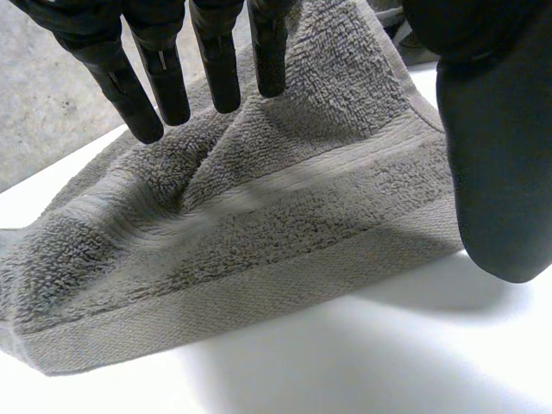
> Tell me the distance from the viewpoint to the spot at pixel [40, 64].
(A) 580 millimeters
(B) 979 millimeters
A
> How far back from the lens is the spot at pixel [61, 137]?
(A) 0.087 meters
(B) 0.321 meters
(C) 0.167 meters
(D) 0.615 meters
D
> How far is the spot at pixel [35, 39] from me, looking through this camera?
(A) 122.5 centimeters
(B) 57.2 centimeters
B
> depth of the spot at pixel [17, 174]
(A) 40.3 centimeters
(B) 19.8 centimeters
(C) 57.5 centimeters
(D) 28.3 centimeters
C
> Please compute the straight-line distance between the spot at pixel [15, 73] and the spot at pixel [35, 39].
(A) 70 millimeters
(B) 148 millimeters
A
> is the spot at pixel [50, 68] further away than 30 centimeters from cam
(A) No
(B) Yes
B
